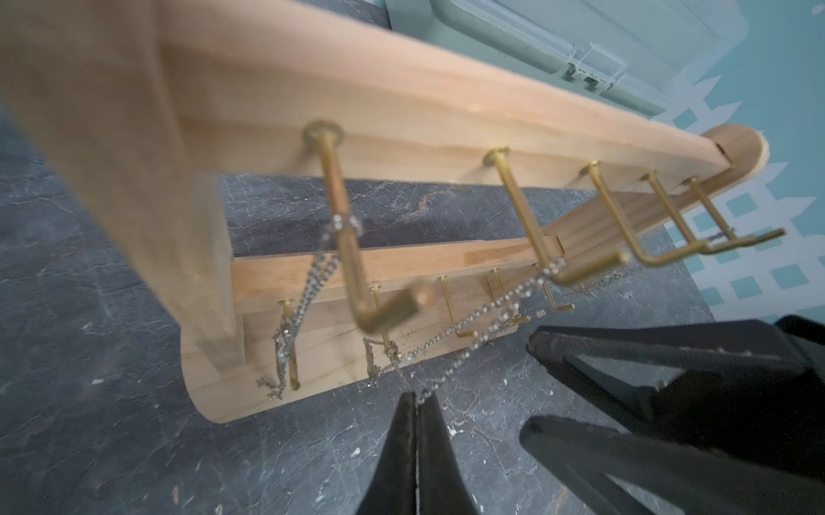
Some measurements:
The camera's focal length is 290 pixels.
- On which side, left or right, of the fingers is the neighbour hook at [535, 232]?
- right
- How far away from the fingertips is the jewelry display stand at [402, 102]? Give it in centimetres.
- 8.8 cm
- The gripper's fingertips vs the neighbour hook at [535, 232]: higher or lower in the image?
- lower
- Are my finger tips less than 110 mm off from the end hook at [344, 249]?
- yep
